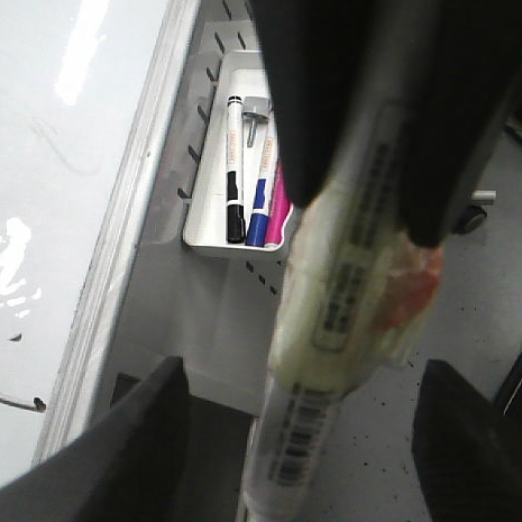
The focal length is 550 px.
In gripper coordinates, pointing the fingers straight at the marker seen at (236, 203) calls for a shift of 50mm to the left and 60mm down.
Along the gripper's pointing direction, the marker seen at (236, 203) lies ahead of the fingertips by 343mm.
